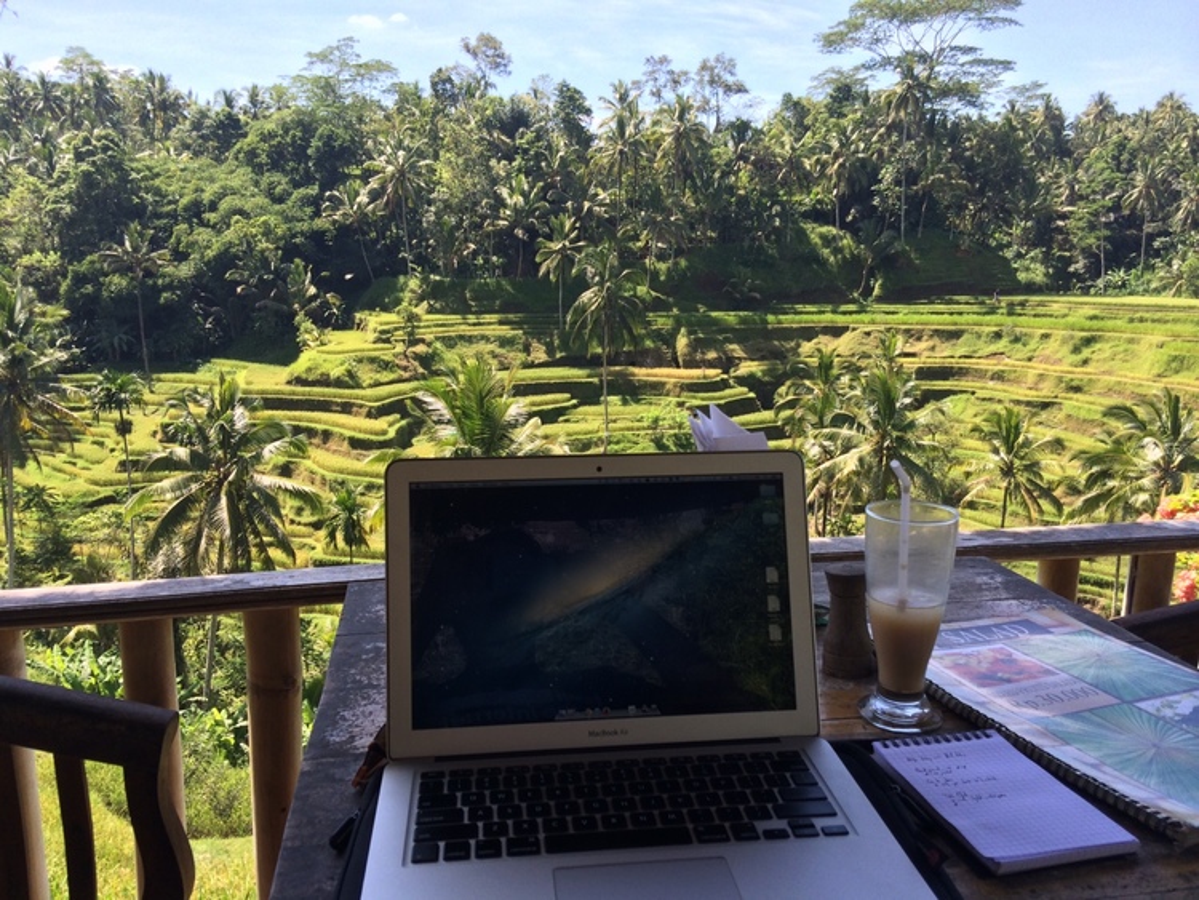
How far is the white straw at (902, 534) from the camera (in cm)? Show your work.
Edge pixels: (896, 459), (905, 607)
Physical size ≈ 13.0 cm
Size in pixels = √((905 - 896)² + (607 - 459)²) = 148 px
Focal length ≈ 910 px
Depth = focal length × physical size / size in pixels = 910 × 13.0 / 148 = 79.9 cm
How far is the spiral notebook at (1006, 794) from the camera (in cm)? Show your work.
Edge pixels: (873, 744), (1138, 847)
Physical size ≈ 20.2 cm
Size in pixels = √((1138 - 873)² + (847 - 744)²) = 284 px
Depth = focal length × physical size / size in pixels = 910 × 20.2 / 284 = 64.7 cm
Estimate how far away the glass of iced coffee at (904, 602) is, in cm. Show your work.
Edge pixels: (912, 501), (907, 733)
Physical size ≈ 20.6 cm
Size in pixels = √((912 - 907)² + (733 - 501)²) = 232 px
Depth = focal length × physical size / size in pixels = 910 × 20.6 / 232 = 80.8 cm
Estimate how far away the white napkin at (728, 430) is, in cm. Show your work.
Edge pixels: (692, 434), (764, 434)
Physical size ≈ 8.1 cm
Size in pixels = 764 - 692 = 72 px
Depth = focal length × physical size / size in pixels = 910 × 8.1 / 72 = 102.4 cm
